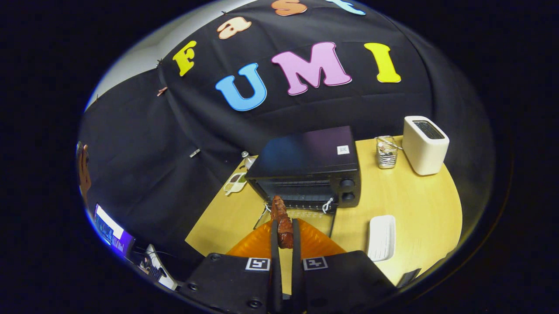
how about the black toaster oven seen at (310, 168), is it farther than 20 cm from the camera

Yes.

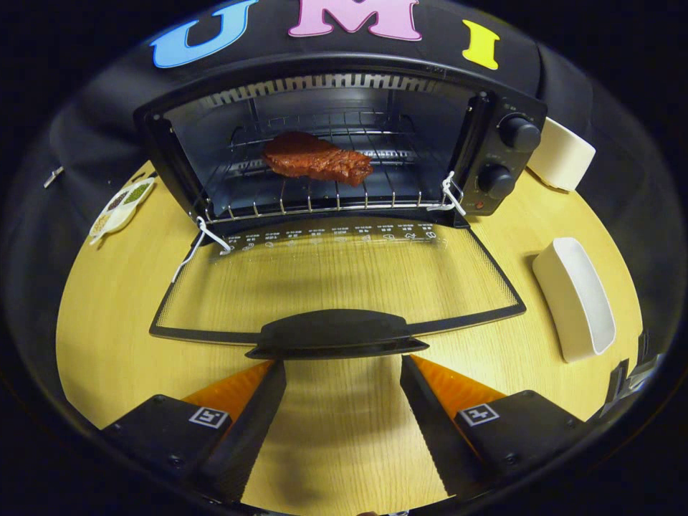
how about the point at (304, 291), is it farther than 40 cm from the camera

No.

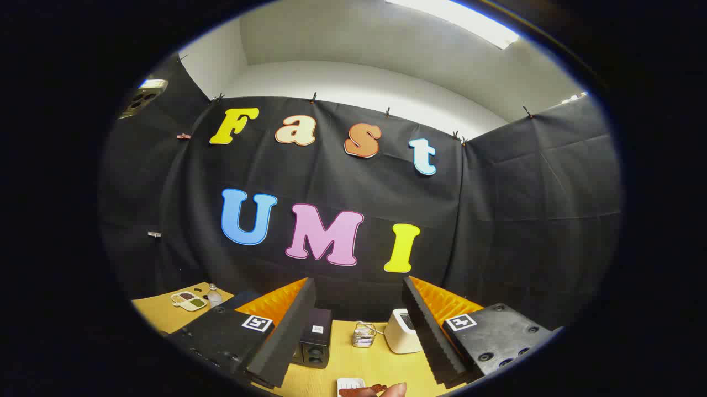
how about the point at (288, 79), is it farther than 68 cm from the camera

Yes.

